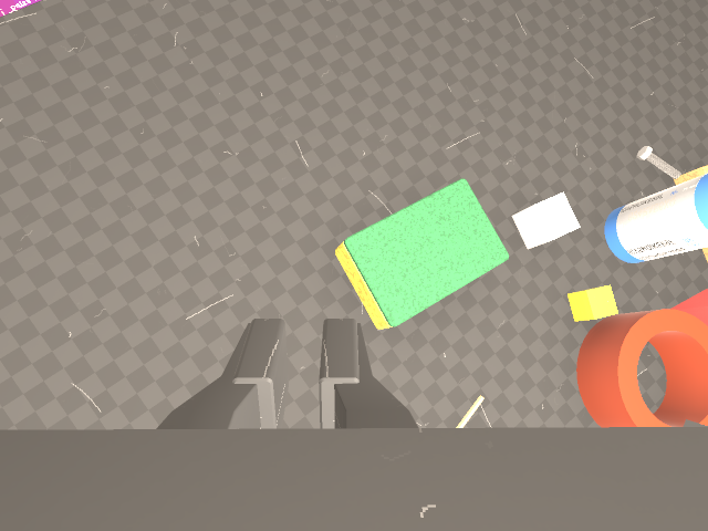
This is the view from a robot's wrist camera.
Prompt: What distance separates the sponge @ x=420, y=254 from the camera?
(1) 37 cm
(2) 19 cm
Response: 1

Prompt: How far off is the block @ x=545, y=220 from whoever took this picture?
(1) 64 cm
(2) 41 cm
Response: 2

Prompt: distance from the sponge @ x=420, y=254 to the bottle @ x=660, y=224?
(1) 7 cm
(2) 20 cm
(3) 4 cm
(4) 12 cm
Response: 2

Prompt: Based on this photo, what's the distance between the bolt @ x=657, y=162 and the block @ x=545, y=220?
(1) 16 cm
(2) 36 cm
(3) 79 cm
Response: 1

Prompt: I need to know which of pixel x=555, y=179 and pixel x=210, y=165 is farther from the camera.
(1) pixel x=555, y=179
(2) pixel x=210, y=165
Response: 1

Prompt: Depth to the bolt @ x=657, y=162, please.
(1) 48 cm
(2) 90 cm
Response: 1

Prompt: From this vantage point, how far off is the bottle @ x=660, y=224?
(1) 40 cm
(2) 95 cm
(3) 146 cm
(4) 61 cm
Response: 1

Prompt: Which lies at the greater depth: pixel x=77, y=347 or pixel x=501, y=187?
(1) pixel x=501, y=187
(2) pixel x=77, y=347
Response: 1

